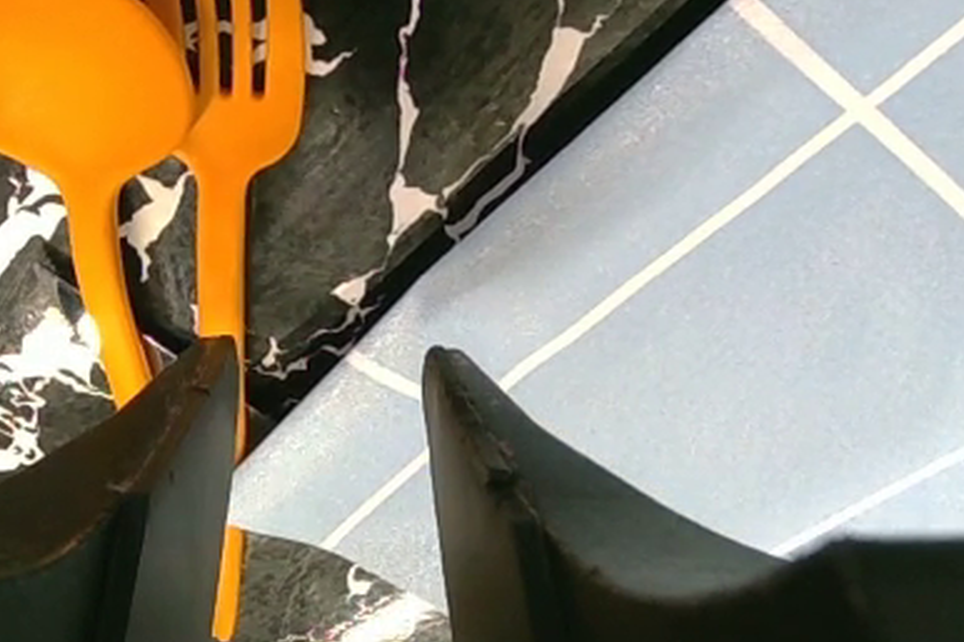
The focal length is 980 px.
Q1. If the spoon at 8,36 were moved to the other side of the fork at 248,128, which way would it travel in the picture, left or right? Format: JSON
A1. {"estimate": "right"}

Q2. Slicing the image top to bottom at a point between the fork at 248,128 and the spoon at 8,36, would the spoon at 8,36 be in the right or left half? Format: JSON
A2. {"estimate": "left"}

